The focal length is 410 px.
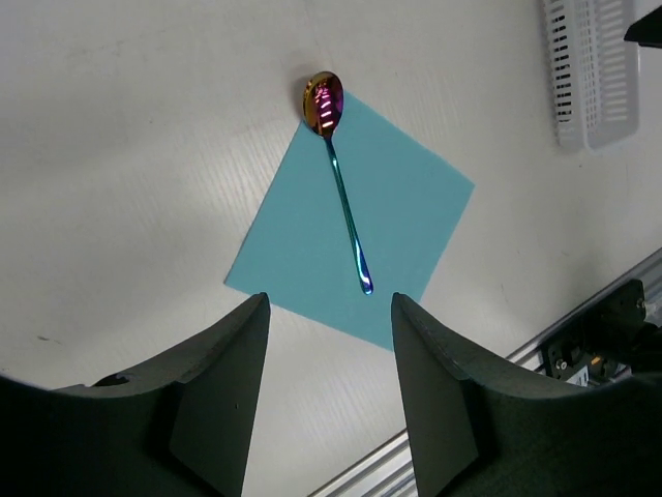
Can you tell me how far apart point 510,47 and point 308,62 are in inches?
9.09

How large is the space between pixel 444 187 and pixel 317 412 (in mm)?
262

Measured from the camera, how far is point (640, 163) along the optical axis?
1.797 feet

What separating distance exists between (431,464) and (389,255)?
12.62 inches

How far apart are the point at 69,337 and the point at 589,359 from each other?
61.5 cm

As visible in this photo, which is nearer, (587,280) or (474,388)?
(474,388)

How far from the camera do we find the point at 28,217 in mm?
280

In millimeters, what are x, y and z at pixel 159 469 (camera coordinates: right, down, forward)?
(-27, 33, 63)

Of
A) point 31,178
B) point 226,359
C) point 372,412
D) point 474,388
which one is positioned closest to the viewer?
point 474,388

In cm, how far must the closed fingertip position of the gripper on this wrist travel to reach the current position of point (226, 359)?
6.2

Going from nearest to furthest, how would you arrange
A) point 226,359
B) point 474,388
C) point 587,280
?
point 474,388 → point 226,359 → point 587,280

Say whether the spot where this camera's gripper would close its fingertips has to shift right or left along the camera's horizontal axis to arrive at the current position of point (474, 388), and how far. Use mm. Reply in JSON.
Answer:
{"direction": "right", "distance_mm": 24}

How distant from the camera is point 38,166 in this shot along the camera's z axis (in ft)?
0.908

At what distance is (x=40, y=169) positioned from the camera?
0.911 ft

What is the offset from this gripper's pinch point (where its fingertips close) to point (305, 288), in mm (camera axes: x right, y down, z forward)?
(-23, 13, 225)

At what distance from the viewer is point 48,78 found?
0.889 feet

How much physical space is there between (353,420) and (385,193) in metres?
0.237

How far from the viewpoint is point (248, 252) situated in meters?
0.347

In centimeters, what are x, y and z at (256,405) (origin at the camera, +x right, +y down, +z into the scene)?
(-2.4, 4.7, 12.7)

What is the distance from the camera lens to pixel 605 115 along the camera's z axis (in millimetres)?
492

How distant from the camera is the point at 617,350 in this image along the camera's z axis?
0.509 metres

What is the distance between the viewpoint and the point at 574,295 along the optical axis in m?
0.539

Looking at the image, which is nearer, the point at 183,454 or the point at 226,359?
the point at 183,454

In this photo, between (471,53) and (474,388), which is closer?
(474,388)

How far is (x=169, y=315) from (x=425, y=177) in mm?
271

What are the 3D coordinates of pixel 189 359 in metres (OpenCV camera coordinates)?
(-0.030, 0.022, 0.085)

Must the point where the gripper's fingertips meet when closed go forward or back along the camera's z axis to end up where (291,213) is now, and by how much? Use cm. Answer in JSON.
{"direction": "forward", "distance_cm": 20.7}
